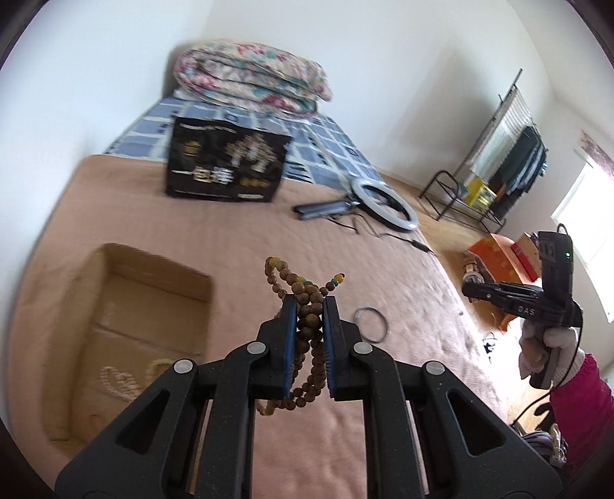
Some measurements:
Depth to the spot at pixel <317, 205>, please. Estimated at 54cm.
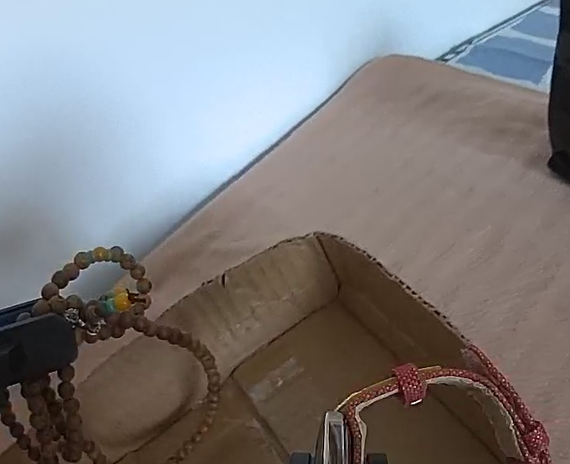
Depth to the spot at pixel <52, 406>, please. Estimated at 15cm.
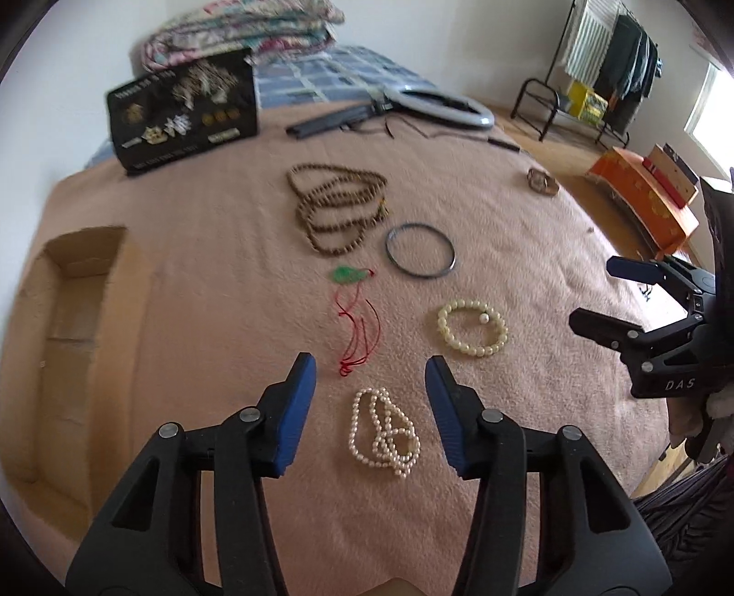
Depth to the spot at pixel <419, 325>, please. Estimated at 23cm.
